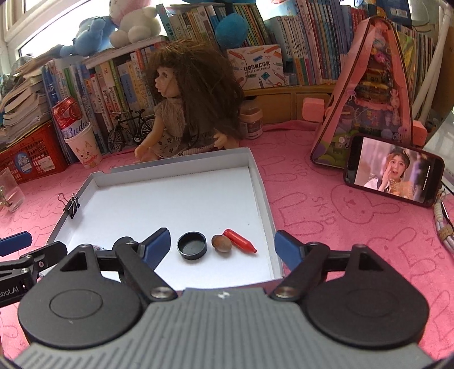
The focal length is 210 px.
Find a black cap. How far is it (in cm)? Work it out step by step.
Location: (191, 245)
Edges: (177, 250), (206, 242)
Size in the image = √((206 − 177)² + (250 − 242)²) = 30 px
True size ≈ 3.4 cm
Depth = focal length × true size / size in the image = 210 × 3.4 / 30 = 23.8 cm
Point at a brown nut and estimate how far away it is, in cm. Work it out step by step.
Location: (222, 243)
Edges: (211, 243), (231, 243)
Size in the image = 231 − 211 = 20 px
True size ≈ 2.2 cm
Depth = focal length × true size / size in the image = 210 × 2.2 / 20 = 23.1 cm
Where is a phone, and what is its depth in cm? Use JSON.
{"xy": [393, 170], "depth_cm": 23.4}
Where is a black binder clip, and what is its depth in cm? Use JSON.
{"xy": [72, 204], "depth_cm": 27.8}
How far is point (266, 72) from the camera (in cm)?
41.2
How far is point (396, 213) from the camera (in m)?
0.221
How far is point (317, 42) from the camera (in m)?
0.385
